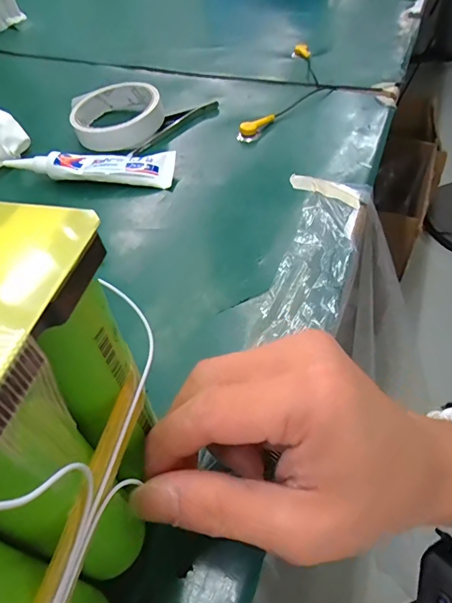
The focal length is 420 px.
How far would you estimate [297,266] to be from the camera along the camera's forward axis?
0.919 feet

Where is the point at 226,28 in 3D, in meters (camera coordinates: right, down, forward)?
(0.001, -0.570, 0.883)

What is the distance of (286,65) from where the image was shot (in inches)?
20.55

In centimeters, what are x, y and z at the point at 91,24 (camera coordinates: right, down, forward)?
(-59.3, -121.9, 186.3)

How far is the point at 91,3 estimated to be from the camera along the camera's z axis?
180.7 centimetres

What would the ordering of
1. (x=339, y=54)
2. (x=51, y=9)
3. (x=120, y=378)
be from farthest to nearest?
(x=51, y=9)
(x=339, y=54)
(x=120, y=378)

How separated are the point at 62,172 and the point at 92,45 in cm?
194.6

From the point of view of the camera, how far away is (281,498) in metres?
0.15

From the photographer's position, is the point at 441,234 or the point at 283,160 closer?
the point at 283,160

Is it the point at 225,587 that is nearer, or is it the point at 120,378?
the point at 120,378

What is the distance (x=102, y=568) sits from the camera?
174 millimetres

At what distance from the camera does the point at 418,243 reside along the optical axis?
126.5cm

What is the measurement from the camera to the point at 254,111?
1.416 ft

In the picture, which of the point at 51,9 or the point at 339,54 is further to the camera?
the point at 51,9

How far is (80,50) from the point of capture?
193.7cm

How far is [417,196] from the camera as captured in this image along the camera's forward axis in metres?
0.97

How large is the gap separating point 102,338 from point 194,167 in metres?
0.29

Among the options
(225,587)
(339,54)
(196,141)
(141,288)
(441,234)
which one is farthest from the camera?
(441,234)

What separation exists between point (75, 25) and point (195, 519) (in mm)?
2272

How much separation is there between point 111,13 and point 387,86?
1800 millimetres

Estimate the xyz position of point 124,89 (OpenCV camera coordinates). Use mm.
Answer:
(-104, -217, 434)

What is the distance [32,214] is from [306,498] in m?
0.13

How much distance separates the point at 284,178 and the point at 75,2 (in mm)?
2011
